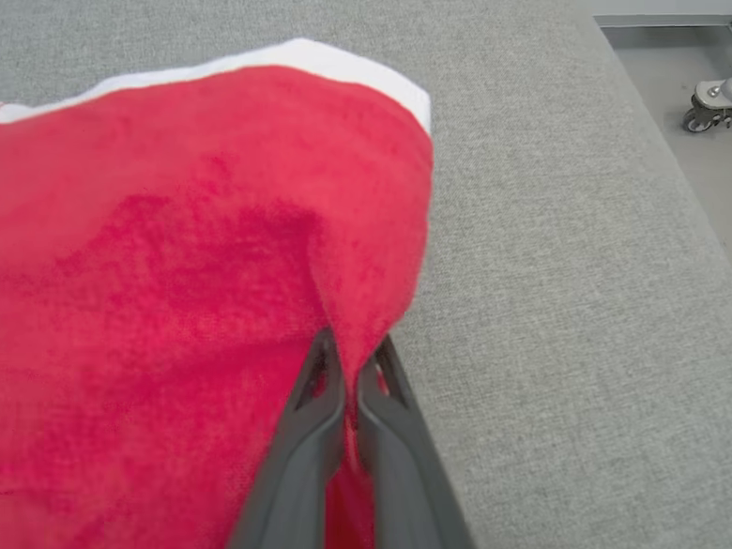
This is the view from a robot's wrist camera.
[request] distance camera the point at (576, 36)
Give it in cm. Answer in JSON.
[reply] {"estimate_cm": 21.1}
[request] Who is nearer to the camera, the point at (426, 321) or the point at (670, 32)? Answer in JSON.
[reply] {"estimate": "point at (426, 321)"}
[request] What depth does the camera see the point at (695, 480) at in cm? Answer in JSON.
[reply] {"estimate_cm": 14.0}
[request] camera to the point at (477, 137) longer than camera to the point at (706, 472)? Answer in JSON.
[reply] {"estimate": true}
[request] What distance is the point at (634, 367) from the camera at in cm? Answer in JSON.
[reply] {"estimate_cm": 15.2}
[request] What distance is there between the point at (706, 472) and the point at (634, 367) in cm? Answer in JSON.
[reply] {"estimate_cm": 3.5}
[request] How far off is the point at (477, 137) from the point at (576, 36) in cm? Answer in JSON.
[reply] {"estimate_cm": 8.6}
